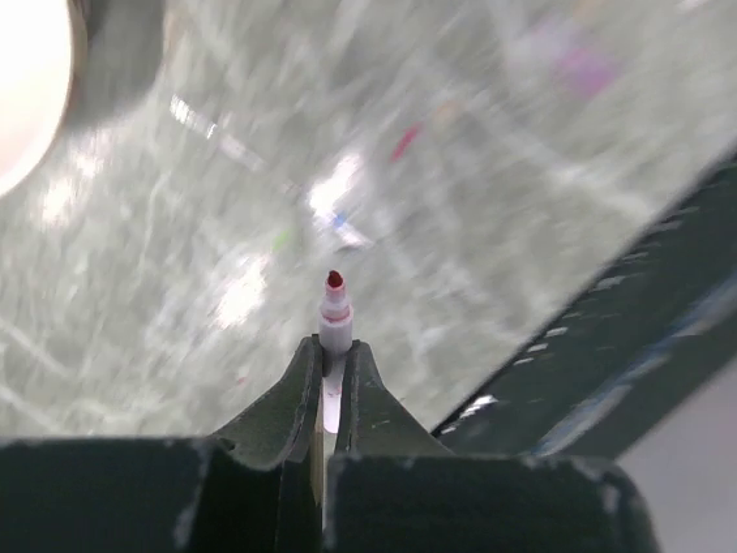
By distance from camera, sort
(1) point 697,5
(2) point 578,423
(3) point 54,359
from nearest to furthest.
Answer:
(1) point 697,5, (3) point 54,359, (2) point 578,423

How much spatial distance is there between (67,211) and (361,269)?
0.428 ft

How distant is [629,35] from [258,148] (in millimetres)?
163

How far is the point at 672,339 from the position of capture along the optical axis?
295 millimetres

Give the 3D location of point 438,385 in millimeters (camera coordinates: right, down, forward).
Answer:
(40, 62, 288)

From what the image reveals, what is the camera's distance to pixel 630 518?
34 millimetres

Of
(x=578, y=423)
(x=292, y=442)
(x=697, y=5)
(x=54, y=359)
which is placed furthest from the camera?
(x=578, y=423)

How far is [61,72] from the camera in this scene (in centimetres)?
13.6

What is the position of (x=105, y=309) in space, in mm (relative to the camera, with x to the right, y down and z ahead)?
(-123, 16, 235)

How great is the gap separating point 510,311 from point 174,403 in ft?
0.606

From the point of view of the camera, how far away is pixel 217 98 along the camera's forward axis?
7.98 inches

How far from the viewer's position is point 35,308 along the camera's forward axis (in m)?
0.229

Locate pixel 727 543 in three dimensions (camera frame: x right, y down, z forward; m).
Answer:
(0.290, 0.216, 0.406)

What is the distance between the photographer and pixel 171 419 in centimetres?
26.9

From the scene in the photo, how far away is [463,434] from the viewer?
1.005 feet

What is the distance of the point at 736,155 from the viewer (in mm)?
252

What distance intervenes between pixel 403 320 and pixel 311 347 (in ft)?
0.441

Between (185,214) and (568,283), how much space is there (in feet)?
0.636

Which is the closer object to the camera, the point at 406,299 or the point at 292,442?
the point at 292,442

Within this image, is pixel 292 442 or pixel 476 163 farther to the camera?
pixel 476 163

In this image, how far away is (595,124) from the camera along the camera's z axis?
0.765 ft

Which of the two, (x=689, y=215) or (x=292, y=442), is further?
(x=689, y=215)

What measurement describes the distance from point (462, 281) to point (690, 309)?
0.454ft
